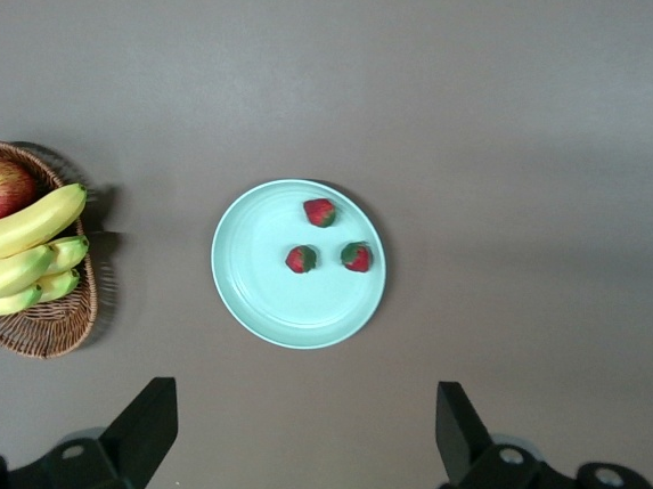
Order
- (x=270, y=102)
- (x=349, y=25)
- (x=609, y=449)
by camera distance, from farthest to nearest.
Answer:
(x=609, y=449) > (x=270, y=102) > (x=349, y=25)

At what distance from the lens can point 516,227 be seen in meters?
0.464

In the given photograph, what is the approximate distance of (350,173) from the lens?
18.91 inches

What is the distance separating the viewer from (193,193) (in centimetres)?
51.8

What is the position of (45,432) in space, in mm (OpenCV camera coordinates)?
(-416, 278, 659)

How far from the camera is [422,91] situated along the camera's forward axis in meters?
0.445

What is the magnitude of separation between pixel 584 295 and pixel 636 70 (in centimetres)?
23.0

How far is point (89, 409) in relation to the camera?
0.633 metres

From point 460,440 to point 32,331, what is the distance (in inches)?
25.27

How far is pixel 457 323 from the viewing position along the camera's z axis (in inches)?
19.79

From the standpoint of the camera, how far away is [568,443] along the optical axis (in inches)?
20.32

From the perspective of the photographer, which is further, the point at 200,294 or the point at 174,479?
the point at 174,479

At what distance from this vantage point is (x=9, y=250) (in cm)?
47.7

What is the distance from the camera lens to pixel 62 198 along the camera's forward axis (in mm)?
478

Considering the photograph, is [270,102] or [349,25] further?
[270,102]

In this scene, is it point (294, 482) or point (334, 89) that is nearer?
point (334, 89)

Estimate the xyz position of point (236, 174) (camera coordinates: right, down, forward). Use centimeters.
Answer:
(-10.2, -7.9, 50.4)

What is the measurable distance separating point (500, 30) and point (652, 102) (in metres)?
0.160

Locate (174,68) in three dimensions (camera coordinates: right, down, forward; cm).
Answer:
(-16.6, -19.3, 48.4)

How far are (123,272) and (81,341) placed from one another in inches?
3.95

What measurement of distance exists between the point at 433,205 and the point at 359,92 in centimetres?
14.2

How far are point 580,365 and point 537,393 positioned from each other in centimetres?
5.8

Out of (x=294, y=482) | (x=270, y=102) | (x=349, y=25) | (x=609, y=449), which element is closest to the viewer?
(x=349, y=25)
